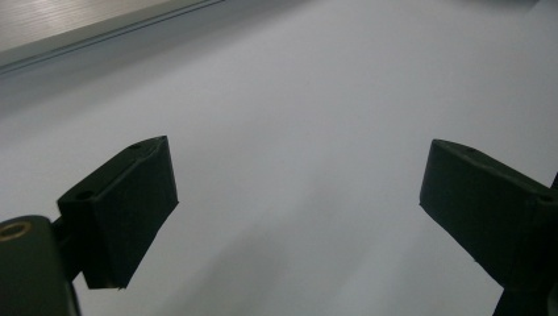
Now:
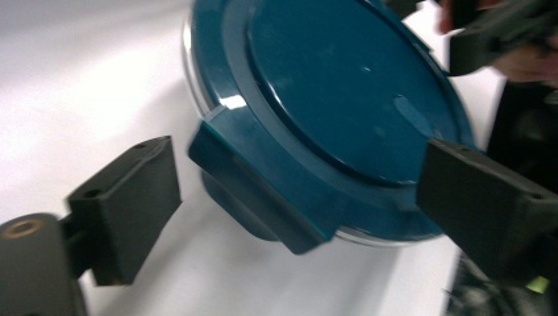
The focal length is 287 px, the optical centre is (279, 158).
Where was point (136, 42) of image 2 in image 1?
[241, 46]
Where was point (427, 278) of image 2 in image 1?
hidden
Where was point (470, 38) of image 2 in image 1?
moved
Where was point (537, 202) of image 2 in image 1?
on the gripper
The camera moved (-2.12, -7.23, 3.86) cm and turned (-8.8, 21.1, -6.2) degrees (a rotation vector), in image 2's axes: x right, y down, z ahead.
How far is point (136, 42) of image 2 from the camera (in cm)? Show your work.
Same point in image 1: (241, 46)
Lens distortion: small
Without the rotation = (241, 46) rotated by (8.8, -21.1, 6.2) degrees = (132, -38)
Parallax in y = -38 - 42 = -80 px
Pixels from centre = -38 - 158 = -196 px
Depth = (focal length * move down - pixels from centre * move ahead) / parallax = (287 * (-7.23) - (-196) * 3.86) / (-80) = (-2075.01 - (-756.56)) / (-80) = -1318.45 / (-80) = 16.5 cm
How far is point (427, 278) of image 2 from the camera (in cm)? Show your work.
Same point in image 1: hidden, so can't triangulate
Estimated depth: about 18.5 cm
